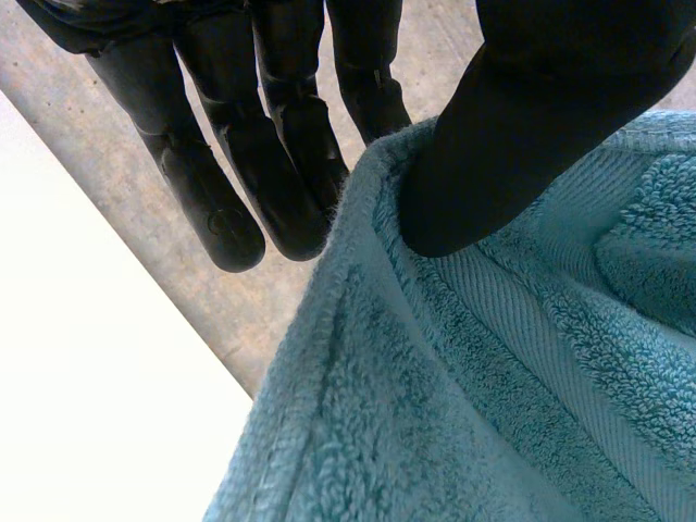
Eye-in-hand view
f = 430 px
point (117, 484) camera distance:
63.2 centimeters
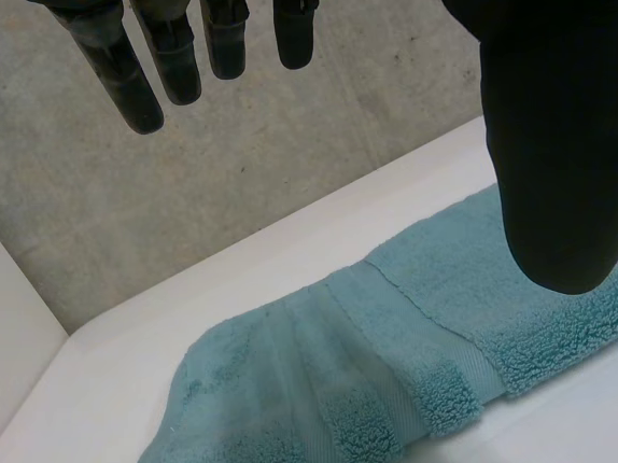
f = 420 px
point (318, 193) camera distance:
70.4 centimeters
